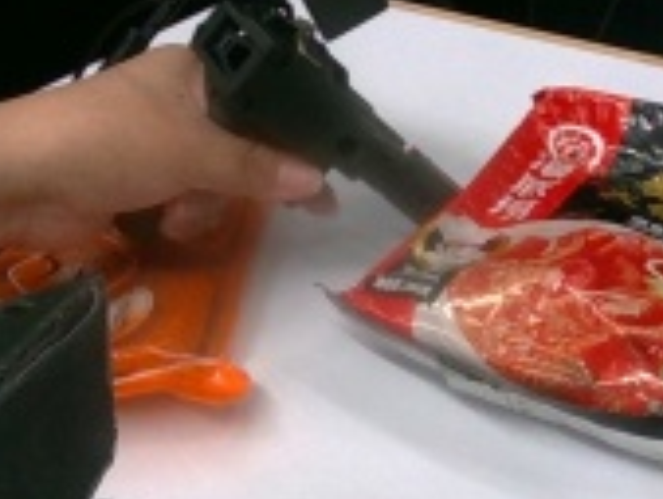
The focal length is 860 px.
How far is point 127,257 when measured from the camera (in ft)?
1.282

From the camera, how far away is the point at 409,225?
0.407m

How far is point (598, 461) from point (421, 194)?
13.5 cm

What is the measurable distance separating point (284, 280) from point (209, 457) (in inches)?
4.00

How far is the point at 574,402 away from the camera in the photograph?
10.51 inches

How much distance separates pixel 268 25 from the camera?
12.62 inches

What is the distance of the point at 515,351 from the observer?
276 mm

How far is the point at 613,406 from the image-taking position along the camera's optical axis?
0.262 meters

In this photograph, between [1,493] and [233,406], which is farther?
[233,406]

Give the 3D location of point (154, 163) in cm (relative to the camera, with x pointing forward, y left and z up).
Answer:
(32.9, 6.7, 3.3)

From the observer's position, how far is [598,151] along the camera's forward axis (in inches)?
14.97

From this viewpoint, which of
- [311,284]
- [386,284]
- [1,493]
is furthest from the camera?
[311,284]

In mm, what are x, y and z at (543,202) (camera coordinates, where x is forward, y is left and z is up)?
(370, -92, 20)

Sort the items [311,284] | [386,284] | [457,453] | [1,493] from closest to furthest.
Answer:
[1,493]
[457,453]
[386,284]
[311,284]

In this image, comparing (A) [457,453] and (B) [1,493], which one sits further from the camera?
(A) [457,453]

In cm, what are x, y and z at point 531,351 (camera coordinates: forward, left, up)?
(27.5, -6.5, -3.3)

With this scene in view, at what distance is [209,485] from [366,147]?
14.0 cm

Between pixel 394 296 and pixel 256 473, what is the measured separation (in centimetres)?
8.1

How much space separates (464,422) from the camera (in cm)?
30.4

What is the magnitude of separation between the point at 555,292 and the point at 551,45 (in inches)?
11.52

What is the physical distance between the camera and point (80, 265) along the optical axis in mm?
393

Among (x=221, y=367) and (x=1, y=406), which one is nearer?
(x=1, y=406)

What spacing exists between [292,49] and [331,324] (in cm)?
11.5
